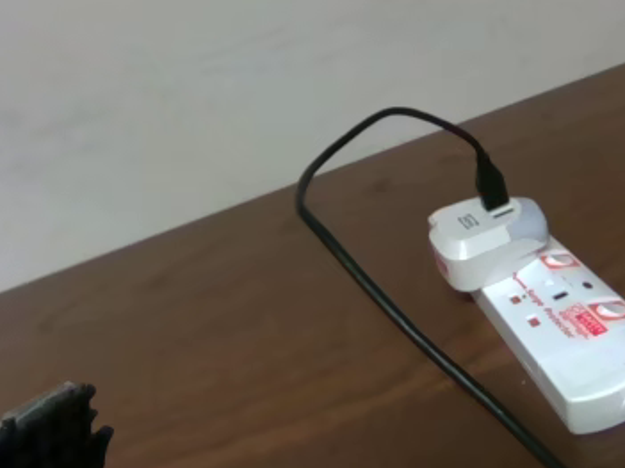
Query: In this picture, how far from the camera is the surface at column 193, row 136? Roughly is fine. Reply in plain English.
Result: Looks like 59 centimetres.
Query: In this picture, how far from the camera is the surface at column 364, row 237? Roughly is fine. Reply in plain English.
Result: Looks like 49 centimetres.
Query: In this picture, how far from the camera is the surface at column 403, row 169? Roughly is fine. Reply in plain English.
Result: Looks like 57 centimetres.
